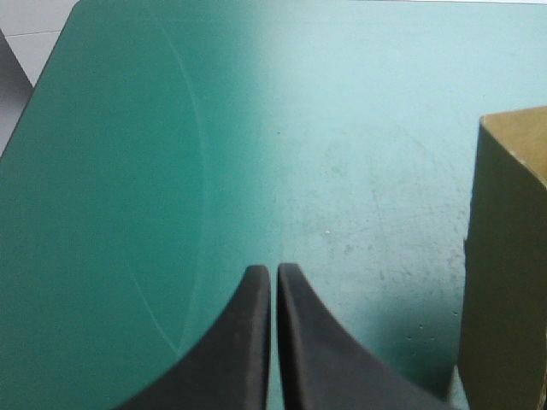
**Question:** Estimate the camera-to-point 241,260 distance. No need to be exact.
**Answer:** About 358 mm

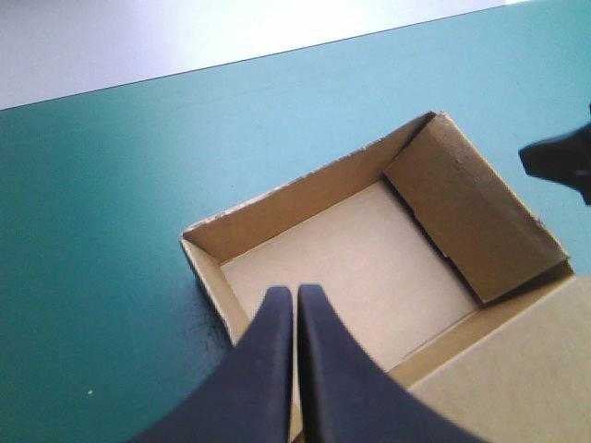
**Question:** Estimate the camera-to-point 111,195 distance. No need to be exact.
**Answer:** About 528 mm

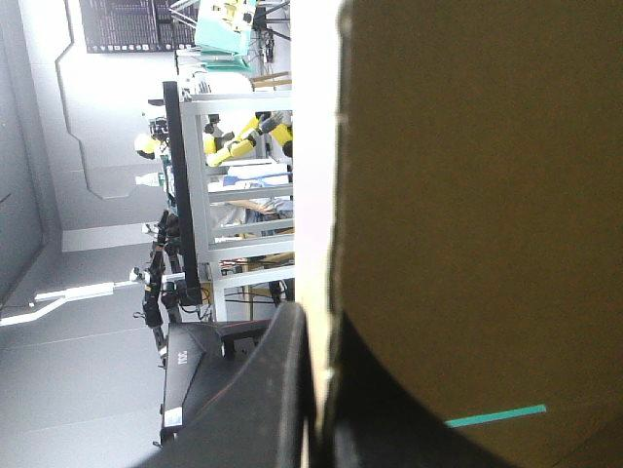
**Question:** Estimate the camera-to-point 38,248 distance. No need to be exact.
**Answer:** About 5133 mm

